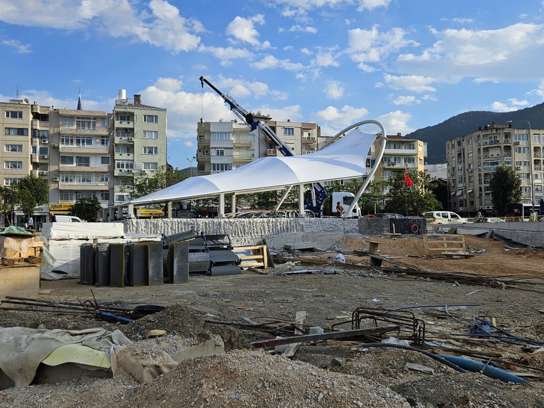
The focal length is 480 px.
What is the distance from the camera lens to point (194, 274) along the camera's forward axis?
14905 millimetres

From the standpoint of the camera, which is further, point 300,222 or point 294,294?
point 300,222

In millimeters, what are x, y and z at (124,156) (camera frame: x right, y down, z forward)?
(-20408, -6608, 65615)

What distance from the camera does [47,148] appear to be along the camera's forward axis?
6441 centimetres

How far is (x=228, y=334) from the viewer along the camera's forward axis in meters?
5.35

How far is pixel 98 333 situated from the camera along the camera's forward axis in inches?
206

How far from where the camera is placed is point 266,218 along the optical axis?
87.5 feet

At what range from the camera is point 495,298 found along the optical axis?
36.3 ft

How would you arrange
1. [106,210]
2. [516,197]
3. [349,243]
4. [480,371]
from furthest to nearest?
[516,197]
[106,210]
[349,243]
[480,371]

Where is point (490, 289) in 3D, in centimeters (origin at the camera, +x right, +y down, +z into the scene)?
(556, 219, 1237)

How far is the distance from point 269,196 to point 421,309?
47635 mm

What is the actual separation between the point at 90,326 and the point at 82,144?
64274 mm

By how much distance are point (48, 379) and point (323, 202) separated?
42.5 m

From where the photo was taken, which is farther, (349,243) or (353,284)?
(349,243)

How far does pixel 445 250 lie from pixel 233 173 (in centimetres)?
2075

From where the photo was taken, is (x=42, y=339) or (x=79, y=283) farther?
(x=79, y=283)

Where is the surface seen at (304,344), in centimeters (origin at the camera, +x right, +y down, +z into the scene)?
(41, 174, 596)

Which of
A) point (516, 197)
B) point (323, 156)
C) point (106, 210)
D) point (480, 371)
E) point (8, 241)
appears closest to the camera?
point (480, 371)

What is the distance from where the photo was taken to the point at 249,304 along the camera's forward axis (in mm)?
9649

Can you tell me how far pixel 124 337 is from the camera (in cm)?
503

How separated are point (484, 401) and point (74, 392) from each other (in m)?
3.40

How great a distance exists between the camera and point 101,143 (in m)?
66.1

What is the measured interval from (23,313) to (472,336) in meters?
6.93
